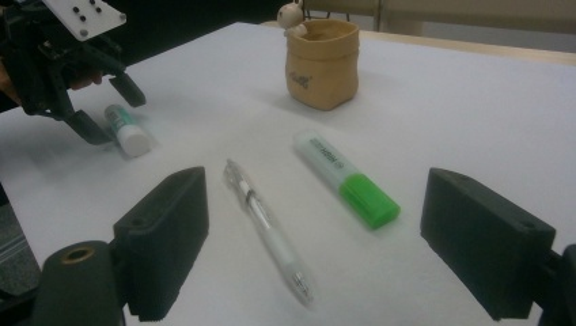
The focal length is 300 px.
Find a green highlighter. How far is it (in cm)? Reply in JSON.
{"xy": [375, 207], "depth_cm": 19.7}
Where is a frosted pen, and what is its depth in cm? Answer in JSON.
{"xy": [283, 253], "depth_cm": 18.8}
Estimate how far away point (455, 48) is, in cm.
45.9
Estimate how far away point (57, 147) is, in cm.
33.6
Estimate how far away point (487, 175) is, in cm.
22.5
